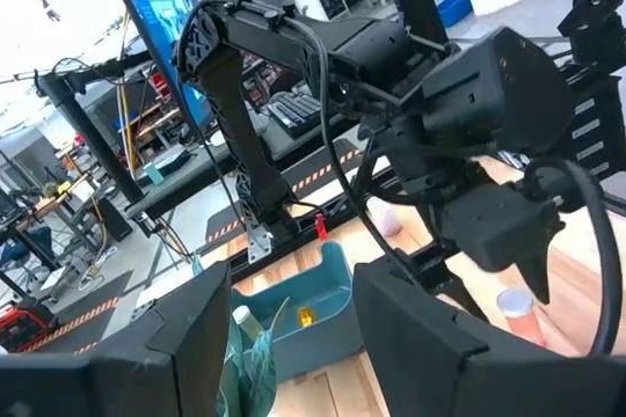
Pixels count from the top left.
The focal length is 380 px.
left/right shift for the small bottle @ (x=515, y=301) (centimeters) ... right by 21
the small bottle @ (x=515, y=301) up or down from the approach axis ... down
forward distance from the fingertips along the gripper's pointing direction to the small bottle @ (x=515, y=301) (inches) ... 7
